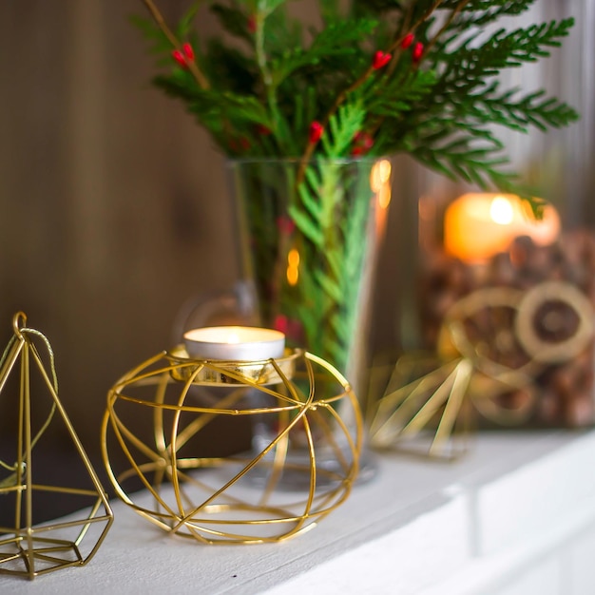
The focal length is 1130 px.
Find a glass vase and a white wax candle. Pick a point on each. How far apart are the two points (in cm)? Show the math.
Glass vase: at (314, 250), depth: about 51.4 cm
White wax candle: at (235, 343), depth: about 44.0 cm
Gap across the image: about 5.1 cm
Depth gap = 51.4 - 44.0 = 7.4 cm
Total distance = sqrt(gap across the image^2 + depth gap^2) = sqrt(5.1^2 + 7.4^2) = 9.0 cm
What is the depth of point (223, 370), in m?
0.434
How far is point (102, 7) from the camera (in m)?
0.636
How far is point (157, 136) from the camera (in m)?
0.684
